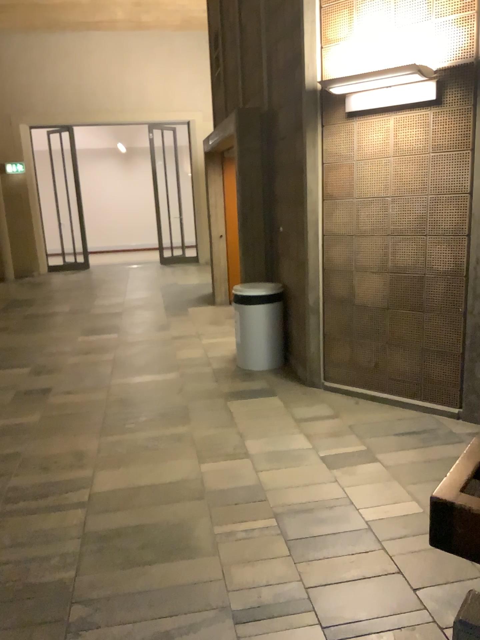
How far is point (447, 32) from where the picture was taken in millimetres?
3137

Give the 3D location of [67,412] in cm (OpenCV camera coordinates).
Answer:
(-125, 73, 392)

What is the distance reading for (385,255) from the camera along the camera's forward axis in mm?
3658

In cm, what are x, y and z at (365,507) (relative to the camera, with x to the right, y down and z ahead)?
(61, 95, 261)

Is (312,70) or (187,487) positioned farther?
(312,70)

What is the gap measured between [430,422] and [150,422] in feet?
6.14

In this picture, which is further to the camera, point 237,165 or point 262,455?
point 237,165

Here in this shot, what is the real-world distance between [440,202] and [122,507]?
2.57 m

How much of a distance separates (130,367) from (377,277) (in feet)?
7.75

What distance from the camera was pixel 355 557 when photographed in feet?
7.42

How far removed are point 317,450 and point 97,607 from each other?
5.19 feet

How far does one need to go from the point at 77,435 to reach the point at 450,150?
117 inches

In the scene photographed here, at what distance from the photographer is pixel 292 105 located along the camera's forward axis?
13.9 feet

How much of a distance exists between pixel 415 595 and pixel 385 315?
6.75 ft

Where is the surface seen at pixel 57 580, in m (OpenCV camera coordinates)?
(-0.75, 1.10, 2.21)

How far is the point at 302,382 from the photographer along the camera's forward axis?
4375 mm

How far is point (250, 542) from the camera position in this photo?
7.86 ft

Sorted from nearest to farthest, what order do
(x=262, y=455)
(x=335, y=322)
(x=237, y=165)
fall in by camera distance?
(x=262, y=455) → (x=335, y=322) → (x=237, y=165)

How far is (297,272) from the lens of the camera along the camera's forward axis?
14.7 feet

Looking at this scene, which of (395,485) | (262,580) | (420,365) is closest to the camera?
(262,580)

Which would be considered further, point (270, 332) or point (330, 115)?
point (270, 332)

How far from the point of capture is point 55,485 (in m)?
2.94

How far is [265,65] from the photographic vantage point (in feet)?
15.1
